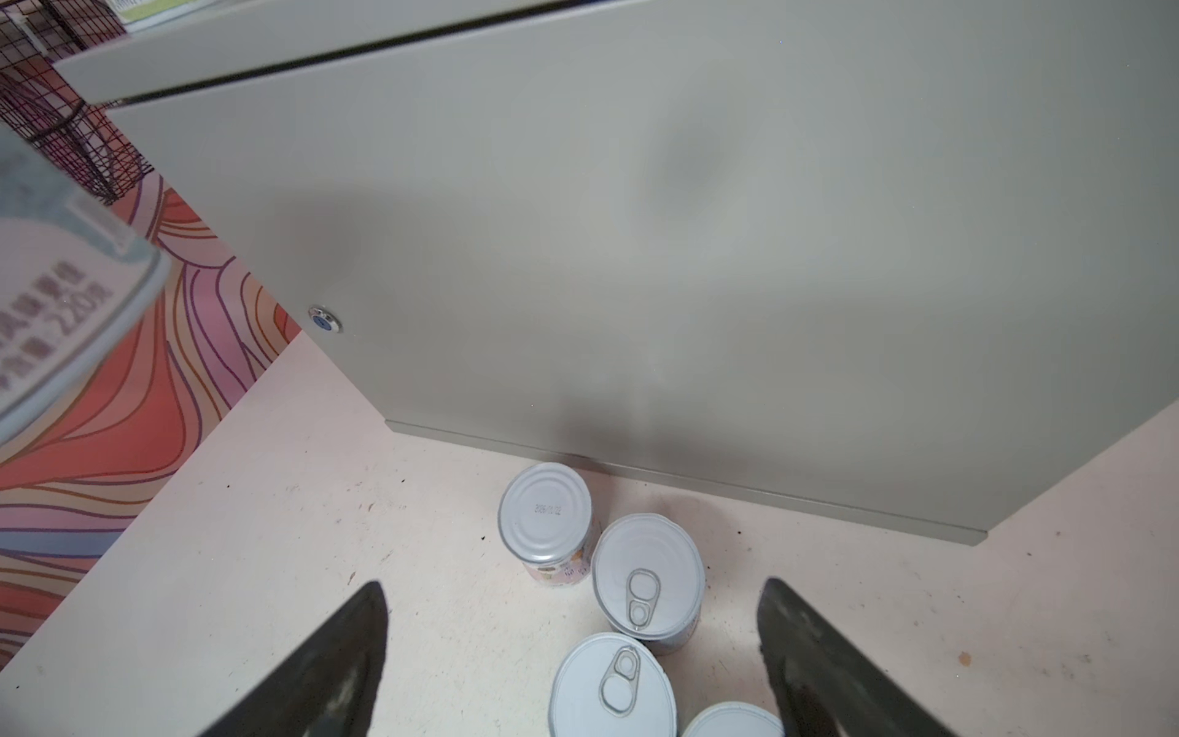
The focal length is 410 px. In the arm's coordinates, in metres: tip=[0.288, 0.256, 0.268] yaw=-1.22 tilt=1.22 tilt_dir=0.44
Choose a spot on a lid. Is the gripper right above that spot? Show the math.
Lid: pixel (611, 697)
Spot straight below the gripper: (638, 702)
Error right in the image ≈ -0.015 m
Error up in the image ≈ 0.002 m
Image right, in the arm's axes = (cos(yaw), sin(yaw)) = (cos(-1.22), sin(-1.22)) = (0.344, -0.939)
Image up, in the arm's axes = (-sin(yaw), cos(yaw)) = (0.939, 0.344)
Move = error right × image right + error up × image up = -0.015 × (0.344, -0.939) + 0.002 × (0.939, 0.344) = (-0.003, 0.015) m
New position = tip + move = (0.288, 0.256) + (-0.003, 0.015) = (0.285, 0.271) m
Length of the move = √((-0.003)² + 0.015²) = 0.015 m
Lined up (within 0.02 m)? 0.015 < 0.02, so yes
